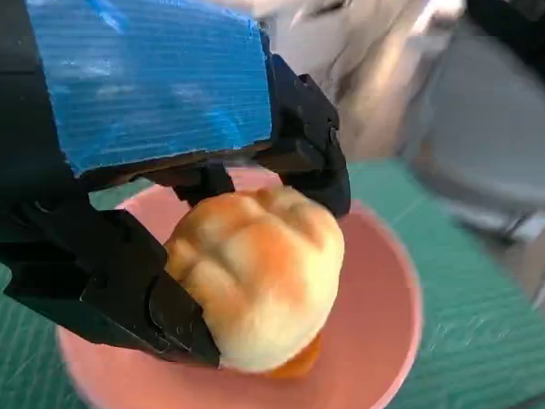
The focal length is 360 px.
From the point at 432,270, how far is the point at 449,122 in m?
0.65

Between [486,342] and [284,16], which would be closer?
[486,342]

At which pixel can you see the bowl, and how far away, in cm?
[382,328], 22.4 cm

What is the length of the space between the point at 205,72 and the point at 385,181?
1.431ft

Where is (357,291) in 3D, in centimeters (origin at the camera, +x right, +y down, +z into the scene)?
(6.0, 6.1, 25.6)

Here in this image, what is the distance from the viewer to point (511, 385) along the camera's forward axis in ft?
0.86

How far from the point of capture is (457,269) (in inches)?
13.92

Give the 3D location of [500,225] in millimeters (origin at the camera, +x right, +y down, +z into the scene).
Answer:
(779, 71, 1235)

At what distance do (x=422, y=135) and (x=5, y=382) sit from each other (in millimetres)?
935

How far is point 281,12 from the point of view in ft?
3.92

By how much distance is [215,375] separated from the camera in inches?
9.35

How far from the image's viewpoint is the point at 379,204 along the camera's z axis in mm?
430

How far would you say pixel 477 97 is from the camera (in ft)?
2.66

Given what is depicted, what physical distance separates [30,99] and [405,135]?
1.01 metres

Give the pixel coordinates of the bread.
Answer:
(258, 282)

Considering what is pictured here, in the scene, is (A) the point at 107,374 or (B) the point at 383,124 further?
(B) the point at 383,124

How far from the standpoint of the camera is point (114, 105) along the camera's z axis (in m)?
0.05

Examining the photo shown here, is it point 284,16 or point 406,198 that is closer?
point 406,198

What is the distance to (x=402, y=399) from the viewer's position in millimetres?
249
